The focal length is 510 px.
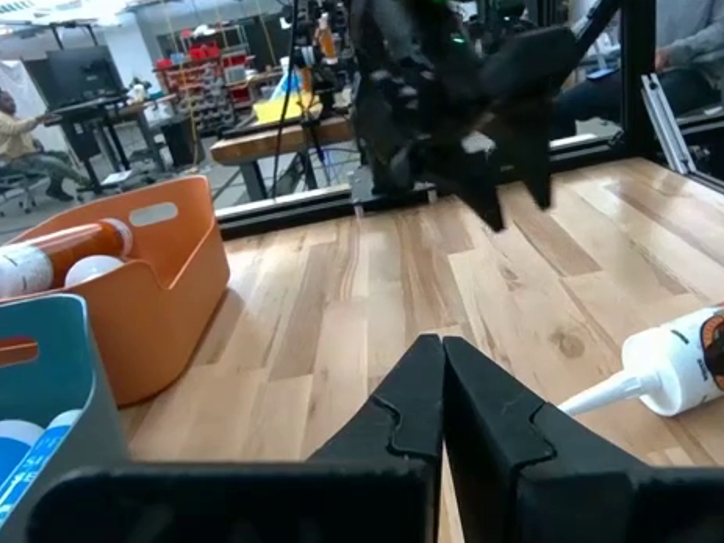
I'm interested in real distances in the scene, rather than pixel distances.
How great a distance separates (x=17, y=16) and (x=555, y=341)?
512.0 centimetres

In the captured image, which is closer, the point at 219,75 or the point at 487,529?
the point at 487,529

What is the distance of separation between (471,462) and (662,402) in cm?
26.3

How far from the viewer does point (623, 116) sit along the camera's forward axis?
0.715 m

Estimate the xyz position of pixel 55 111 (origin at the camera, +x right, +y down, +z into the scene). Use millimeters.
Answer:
(-2363, -1237, 4113)

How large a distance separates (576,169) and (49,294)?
66.6 cm

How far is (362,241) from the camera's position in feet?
2.196

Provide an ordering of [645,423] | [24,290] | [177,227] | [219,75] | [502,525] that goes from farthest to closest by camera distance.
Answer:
[219,75] → [177,227] → [24,290] → [645,423] → [502,525]

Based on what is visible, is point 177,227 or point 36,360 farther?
point 177,227

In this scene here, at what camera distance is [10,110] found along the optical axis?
4299 mm

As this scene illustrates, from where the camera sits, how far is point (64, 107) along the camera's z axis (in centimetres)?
412.4

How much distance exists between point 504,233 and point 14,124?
4817mm

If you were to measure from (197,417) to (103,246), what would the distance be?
0.855ft

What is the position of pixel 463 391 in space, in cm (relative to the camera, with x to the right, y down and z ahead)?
(1.6, 1.9, 8.0)

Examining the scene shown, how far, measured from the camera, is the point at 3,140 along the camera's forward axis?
4.247 meters

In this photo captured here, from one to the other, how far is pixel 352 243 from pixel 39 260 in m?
0.342

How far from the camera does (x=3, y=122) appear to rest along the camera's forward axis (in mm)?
4236

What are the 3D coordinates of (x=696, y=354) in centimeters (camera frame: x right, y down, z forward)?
(19.0, 4.7, 27.1)

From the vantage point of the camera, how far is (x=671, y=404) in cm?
27.7

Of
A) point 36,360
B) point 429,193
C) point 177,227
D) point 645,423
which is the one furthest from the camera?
point 429,193

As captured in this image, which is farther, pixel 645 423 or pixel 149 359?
pixel 149 359

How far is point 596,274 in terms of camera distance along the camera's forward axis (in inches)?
17.80

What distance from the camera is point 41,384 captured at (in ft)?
1.251
